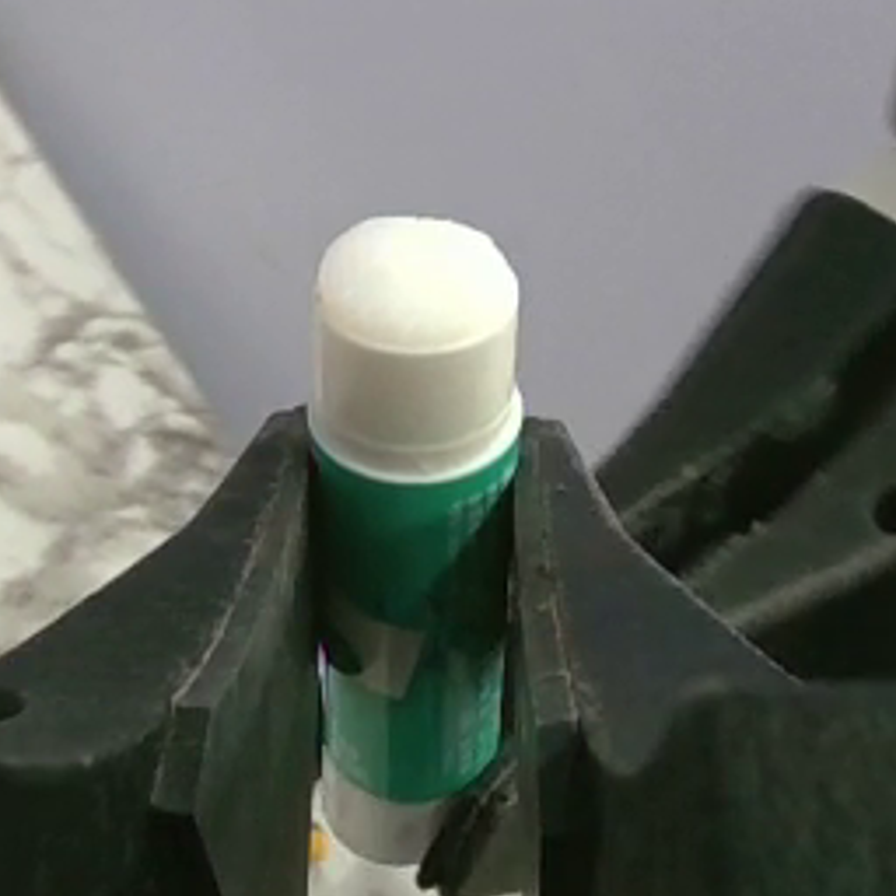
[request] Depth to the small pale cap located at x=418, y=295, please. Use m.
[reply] It's about 0.114 m away.
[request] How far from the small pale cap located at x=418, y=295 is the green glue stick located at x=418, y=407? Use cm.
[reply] Just about 1.0 cm.
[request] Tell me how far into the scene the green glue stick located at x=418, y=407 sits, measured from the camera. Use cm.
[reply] 11.7 cm, roughly.
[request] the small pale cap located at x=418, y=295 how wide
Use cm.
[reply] roughly 1.7 cm
